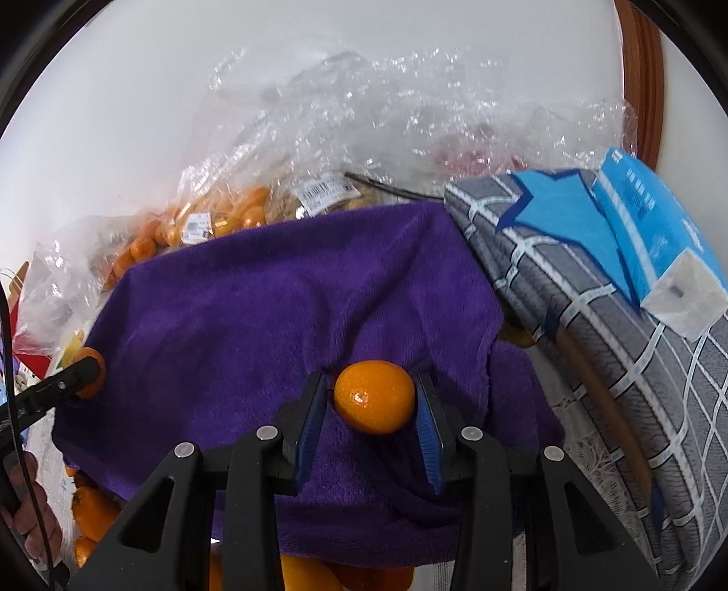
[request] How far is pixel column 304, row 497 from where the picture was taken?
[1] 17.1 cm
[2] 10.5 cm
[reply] [2]
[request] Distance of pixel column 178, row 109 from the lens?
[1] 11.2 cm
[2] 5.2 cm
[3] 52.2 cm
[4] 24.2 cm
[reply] [4]
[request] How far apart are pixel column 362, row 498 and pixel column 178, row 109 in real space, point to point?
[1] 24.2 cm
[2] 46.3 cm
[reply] [2]
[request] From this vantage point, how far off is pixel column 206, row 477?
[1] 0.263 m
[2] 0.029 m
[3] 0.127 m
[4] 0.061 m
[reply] [4]
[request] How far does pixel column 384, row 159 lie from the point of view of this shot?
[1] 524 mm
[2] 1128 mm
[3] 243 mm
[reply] [3]
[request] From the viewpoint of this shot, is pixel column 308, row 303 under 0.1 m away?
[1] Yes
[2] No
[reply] [2]
